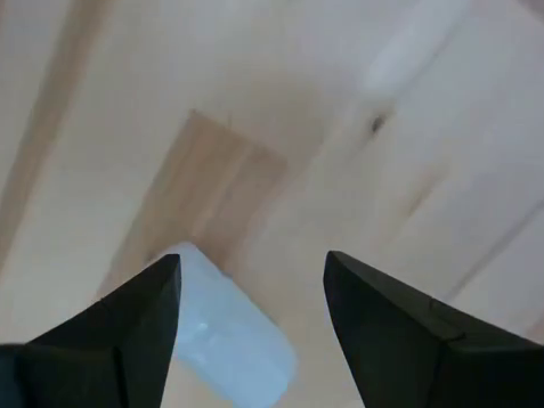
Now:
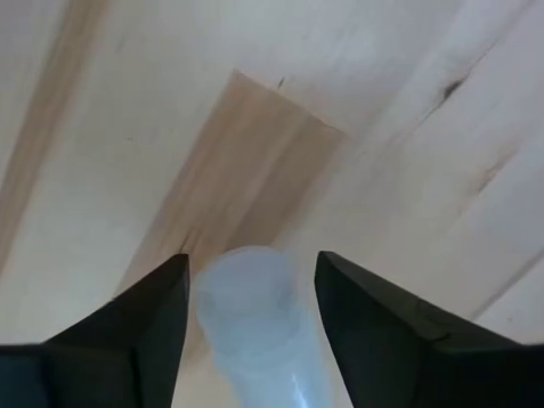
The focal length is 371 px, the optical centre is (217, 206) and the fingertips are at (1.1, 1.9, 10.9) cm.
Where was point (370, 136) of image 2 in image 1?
[311, 162]
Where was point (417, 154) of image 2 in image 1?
[355, 178]
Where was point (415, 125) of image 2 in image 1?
[351, 154]
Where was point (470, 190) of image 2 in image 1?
[406, 207]
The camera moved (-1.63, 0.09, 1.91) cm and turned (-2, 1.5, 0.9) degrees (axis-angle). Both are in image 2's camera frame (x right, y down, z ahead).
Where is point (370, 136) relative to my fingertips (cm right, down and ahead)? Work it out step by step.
In image 1: (311, 162)
Lens distortion: small
Corrected for the turn = (311, 162) rotated by (2, -1.5, -0.9) degrees = (300, 148)
Shift in x = 300 - 370 = -70 px
Pixels from centre = 300 - 217 = 83 px
Depth = (focal length * move right - pixels from centre * move ahead) / shift = (371 * (-1.63) - 83 * 1.91) / (-70) = (-604.73 - 158.53) / (-70) = -763.26 / (-70) = 10.9 cm
Right of the camera = (x - centre x) * depth / focal length = (370 - 217) * 10.9 / 371 = 4.5 cm
Down from the camera = (y - centre y) * depth / focal length = (136 - 206) * 10.9 / 371 = -2.1 cm
Offset = (right, down, depth) - fingertips = (4.5, -2.1, 10.9) - (1.1, 1.9, 10.9) = (3.4, -4.0, 0.0) cm
Is that point where the fingertips would close? no
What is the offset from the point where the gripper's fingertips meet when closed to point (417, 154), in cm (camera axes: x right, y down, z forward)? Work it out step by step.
In image 1: (355, 178)
Lens distortion: small
Corrected for the turn = (355, 178) rotated by (2, -1.5, -0.9) degrees = (344, 163)
Shift in x = 344 - 417 = -73 px
Pixels from centre = 344 - 217 = 127 px
Depth = (focal length * move right - pixels from centre * move ahead) / shift = (371 * (-1.63) - 127 * 1.91) / (-73) = (-604.73 - 242.57) / (-73) = -847.3 / (-73) = 11.6 cm
Right of the camera = (x - centre x) * depth / focal length = (417 - 217) * 11.6 / 371 = 6.3 cm
Down from the camera = (y - centre y) * depth / focal length = (154 - 206) * 11.6 / 371 = -1.6 cm
Offset = (right, down, depth) - fingertips = (6.3, -1.6, 11.6) - (1.1, 1.9, 10.9) = (5.2, -3.5, 0.7) cm
Is that point where the fingertips would close? no
